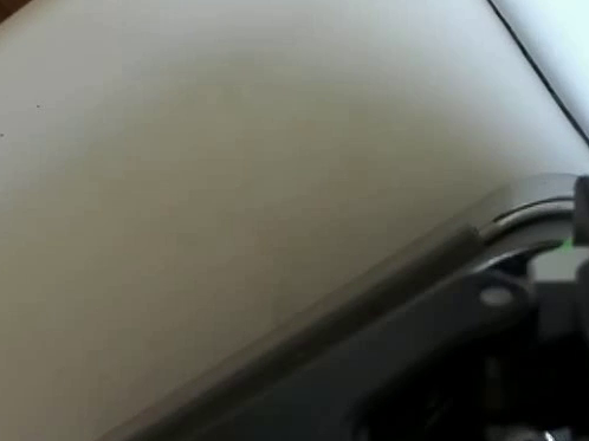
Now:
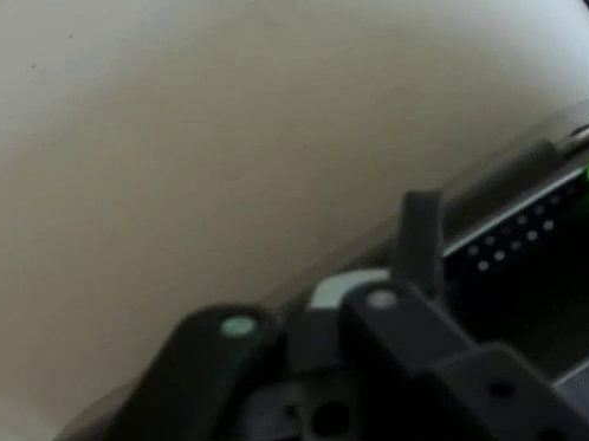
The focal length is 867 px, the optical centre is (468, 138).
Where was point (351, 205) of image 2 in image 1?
[309, 272]
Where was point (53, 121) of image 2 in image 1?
[20, 188]
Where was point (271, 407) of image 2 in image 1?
on the gripper
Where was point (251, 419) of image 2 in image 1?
on the gripper
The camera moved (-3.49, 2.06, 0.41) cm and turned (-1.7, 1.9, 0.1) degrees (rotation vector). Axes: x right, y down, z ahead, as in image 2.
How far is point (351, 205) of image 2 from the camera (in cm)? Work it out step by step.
In image 1: (309, 272)
Lens distortion: small
Without the rotation = (309, 272) rotated by (1.7, -1.9, -0.1) degrees = (280, 247)
Shift in x = 280 − 351 = -71 px
Pixels from centre = 280 − 468 = -188 px
Depth = (focal length × move right − pixels from centre × move ahead) ÷ shift = (867 × (-3.49) − (-188) × 0.41) ÷ (-71) = (-3025.83 − (-77.08)) ÷ (-71) = -2948.75 ÷ (-71) = 41.5 cm
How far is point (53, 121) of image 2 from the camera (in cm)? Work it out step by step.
In image 1: (20, 188)
Lens distortion: small
Without the rotation = (20, 188) rotated by (1.7, -1.9, -0.1) degrees = (-16, 164)
Shift in x = -16 − 53 = -69 px
Pixels from centre = -16 − 468 = -484 px
Depth = (focal length × move right − pixels from centre × move ahead) ÷ shift = (867 × (-3.49) − (-484) × 0.41) ÷ (-69) = (-3025.83 − (-198.44)) ÷ (-69) = -2827.39 ÷ (-69) = 41.0 cm
